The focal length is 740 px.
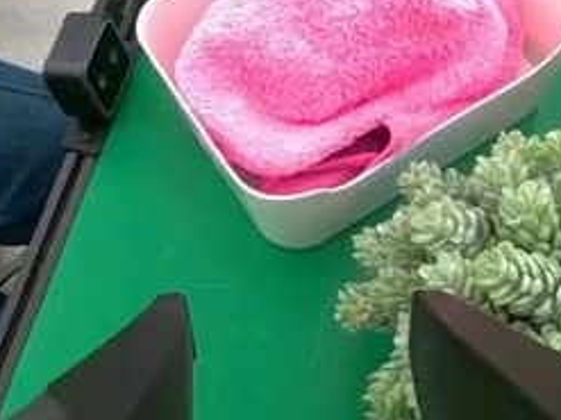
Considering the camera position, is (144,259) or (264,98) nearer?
(264,98)

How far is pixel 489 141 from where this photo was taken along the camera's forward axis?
1.330 feet

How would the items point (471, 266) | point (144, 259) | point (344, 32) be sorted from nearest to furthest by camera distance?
point (471, 266)
point (344, 32)
point (144, 259)

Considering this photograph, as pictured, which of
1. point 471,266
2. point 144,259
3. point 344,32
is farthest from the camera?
point 144,259

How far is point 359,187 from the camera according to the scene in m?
0.346

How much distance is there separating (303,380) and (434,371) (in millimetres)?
275

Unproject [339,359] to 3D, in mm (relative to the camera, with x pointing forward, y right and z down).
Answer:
(367, 28, 74)

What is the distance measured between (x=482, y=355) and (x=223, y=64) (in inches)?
10.69

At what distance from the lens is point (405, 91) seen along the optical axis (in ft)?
1.126

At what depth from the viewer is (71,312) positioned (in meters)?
0.390

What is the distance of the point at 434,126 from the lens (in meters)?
0.350

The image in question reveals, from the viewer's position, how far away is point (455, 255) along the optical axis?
0.243 metres

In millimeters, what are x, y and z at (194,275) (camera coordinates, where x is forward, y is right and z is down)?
(393, -47, 35)

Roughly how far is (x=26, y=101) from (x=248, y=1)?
341mm

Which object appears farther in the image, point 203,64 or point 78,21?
point 78,21

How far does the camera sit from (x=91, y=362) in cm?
8.0

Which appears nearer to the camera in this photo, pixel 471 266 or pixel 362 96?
pixel 471 266

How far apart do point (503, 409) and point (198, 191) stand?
1.132 feet

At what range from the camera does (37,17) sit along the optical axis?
159.8cm

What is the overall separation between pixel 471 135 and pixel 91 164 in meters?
0.213

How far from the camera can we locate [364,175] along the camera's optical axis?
0.339m

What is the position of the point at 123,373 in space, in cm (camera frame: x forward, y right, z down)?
(7.7, -1.7, 1.7)

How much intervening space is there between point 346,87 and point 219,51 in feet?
0.198
